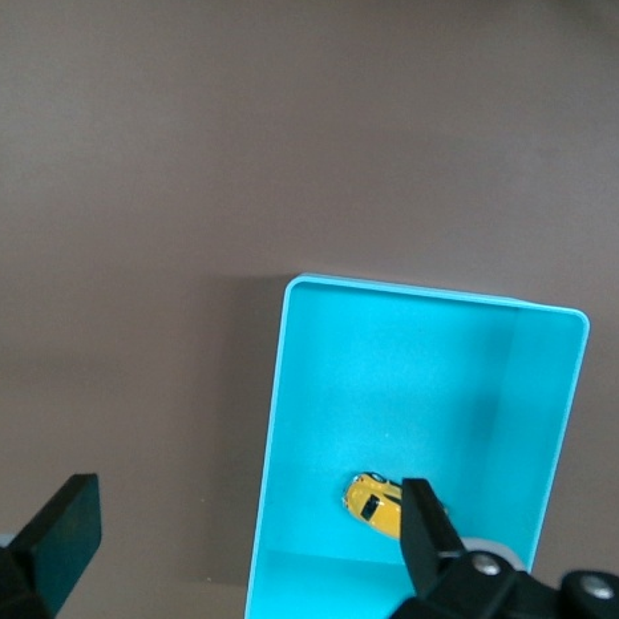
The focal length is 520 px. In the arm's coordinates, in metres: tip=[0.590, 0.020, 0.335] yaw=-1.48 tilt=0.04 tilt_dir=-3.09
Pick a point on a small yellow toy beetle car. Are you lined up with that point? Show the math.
Small yellow toy beetle car: at (372, 498)
Where the gripper would land: (274, 309)
Gap right in the picture ≈ 0.093 m
Gap up in the picture ≈ -0.184 m
Picture right, in the arm's axes = (cos(yaw), sin(yaw)) = (cos(-1.48), sin(-1.48)) = (0.091, -0.996)
Picture up, in the arm's axes = (-sin(yaw), cos(yaw)) = (0.996, 0.091)
Move = gap right · picture right + gap up · picture up = 0.093 · (0.091, -0.996) + (-0.184) · (0.996, 0.091) = (-0.175, -0.109) m
Goal = tip + move = (0.590, 0.020) + (-0.175, -0.109) = (0.415, -0.089) m
Length of the move = √((-0.175)² + (-0.109)²) = 0.206 m
Lined up (within 0.02 m)? 0.206 ≥ 0.02, so no
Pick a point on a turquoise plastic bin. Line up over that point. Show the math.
Turquoise plastic bin: at (446, 387)
Where the gripper would land: (274, 309)
Gap right in the picture ≈ 0.170 m
Gap up in the picture ≈ -0.082 m
Picture right, in the arm's axes = (cos(yaw), sin(yaw)) = (cos(-1.48), sin(-1.48)) = (0.091, -0.996)
Picture up, in the arm's axes = (-sin(yaw), cos(yaw)) = (0.996, 0.091)
Move = gap right · picture right + gap up · picture up = 0.170 · (0.091, -0.996) + (-0.082) · (0.996, 0.091) = (-0.066, -0.177) m
Goal = tip + move = (0.590, 0.020) + (-0.066, -0.177) = (0.524, -0.157) m
Length of the move = √((-0.066)² + (-0.177)²) = 0.189 m
Lined up before moving (within 0.02 m)? 0.189 ≥ 0.02, so no
